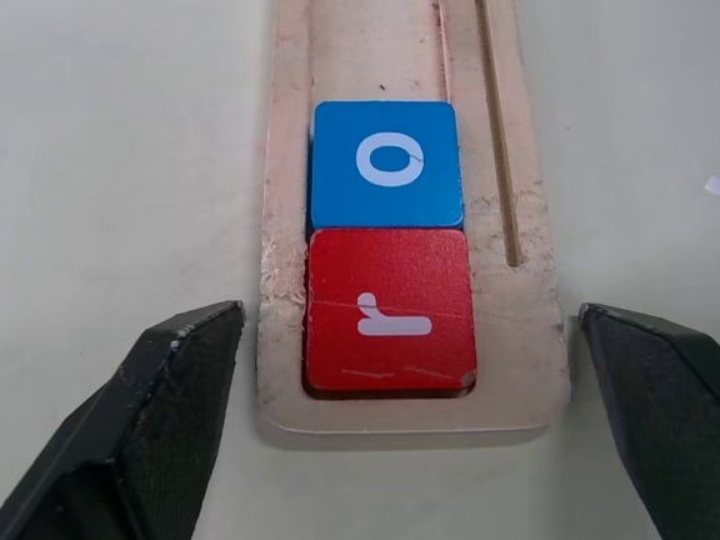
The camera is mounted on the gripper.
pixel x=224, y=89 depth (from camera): 117 mm.
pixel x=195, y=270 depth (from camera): 102 mm.
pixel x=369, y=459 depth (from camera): 90 mm.
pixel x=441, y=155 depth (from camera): 100 mm.
